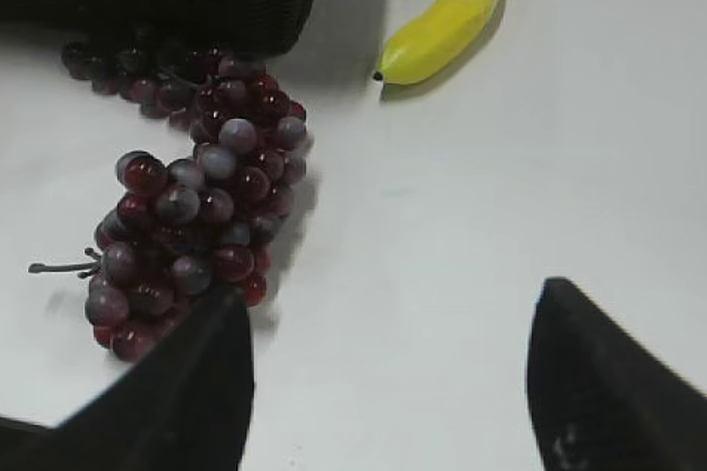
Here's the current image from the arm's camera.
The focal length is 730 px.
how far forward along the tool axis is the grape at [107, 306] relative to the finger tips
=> 17 centimeters
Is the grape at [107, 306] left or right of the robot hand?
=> left
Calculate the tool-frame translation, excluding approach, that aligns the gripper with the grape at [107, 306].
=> left: 12 centimeters and down: 10 centimeters
